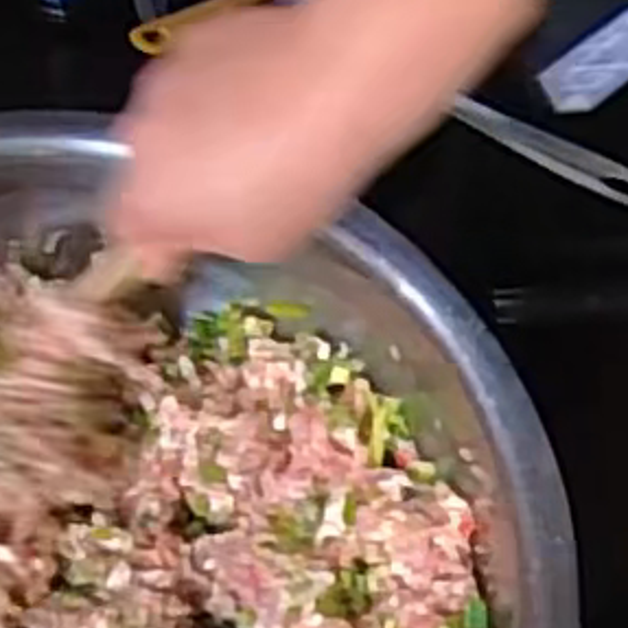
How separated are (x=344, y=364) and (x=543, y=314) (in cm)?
21.5

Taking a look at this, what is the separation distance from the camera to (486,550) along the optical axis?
482mm

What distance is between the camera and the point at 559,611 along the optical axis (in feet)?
1.432

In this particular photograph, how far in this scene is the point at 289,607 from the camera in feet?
1.642

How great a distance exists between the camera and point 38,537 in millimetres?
505

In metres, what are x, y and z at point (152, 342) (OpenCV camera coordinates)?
(-0.069, 0.012, 0.559)

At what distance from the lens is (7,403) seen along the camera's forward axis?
493 mm

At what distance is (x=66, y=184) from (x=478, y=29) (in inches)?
8.12

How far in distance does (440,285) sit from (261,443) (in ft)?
0.317

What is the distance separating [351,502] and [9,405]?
0.134 m

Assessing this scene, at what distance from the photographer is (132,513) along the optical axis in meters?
0.520

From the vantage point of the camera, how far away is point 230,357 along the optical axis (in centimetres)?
55.9

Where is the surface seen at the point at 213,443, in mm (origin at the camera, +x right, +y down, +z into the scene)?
(-41, 52, 529)

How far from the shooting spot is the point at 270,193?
444 millimetres

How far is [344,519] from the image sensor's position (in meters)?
0.502

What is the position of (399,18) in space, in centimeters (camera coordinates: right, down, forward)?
(2.6, -9.0, 40.2)

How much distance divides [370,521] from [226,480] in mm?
64
